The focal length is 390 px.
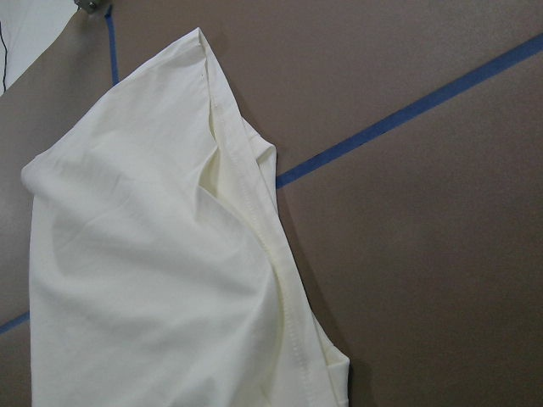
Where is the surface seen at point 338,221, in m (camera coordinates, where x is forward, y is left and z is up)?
(0.267, -0.045, -0.013)

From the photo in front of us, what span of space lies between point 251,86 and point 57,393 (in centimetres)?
33.7

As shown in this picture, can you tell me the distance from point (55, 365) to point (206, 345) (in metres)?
0.195

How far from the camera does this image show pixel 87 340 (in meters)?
0.366

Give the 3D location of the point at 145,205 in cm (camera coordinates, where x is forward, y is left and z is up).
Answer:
(36.7, 11.9, -0.3)

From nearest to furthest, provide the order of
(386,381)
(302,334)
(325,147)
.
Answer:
(386,381) < (302,334) < (325,147)

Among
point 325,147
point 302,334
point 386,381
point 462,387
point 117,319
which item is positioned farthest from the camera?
point 117,319

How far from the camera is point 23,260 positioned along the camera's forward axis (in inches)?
18.94

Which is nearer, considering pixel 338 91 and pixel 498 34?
pixel 498 34

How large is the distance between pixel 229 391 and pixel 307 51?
10.36 inches

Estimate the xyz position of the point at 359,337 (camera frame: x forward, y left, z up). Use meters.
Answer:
(0.241, -0.053, -0.083)

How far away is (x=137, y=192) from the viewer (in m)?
0.380

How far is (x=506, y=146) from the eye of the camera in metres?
0.224

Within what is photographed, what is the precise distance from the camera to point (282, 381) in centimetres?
25.6

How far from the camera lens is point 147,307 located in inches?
13.03

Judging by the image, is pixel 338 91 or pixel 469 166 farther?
pixel 338 91

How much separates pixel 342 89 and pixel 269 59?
0.084 metres

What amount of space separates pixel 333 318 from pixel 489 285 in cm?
9.4

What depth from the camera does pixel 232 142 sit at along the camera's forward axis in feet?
1.102

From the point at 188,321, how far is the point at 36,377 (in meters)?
0.205

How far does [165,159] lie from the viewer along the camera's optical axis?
1.244ft

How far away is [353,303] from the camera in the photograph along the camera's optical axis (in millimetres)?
248
